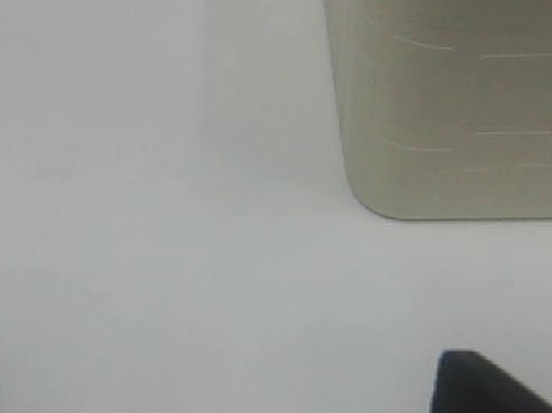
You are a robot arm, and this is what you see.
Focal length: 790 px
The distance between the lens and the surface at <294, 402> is 33.8 centimetres.
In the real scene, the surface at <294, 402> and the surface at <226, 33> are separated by 24.1 centimetres, point to point.
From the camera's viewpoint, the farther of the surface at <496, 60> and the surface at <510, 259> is the surface at <510, 259>.
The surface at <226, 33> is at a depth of 48.3 centimetres.
